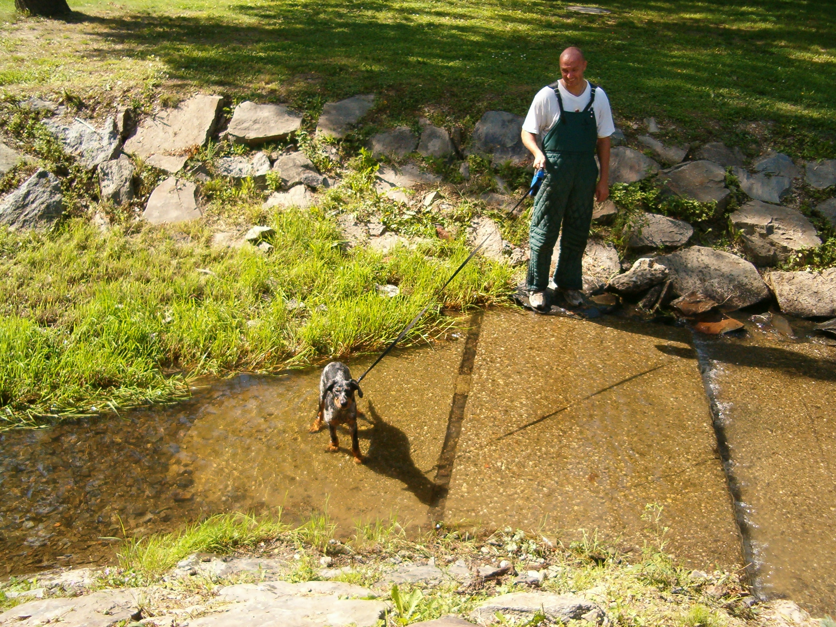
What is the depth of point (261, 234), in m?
6.648
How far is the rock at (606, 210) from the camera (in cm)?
694.5
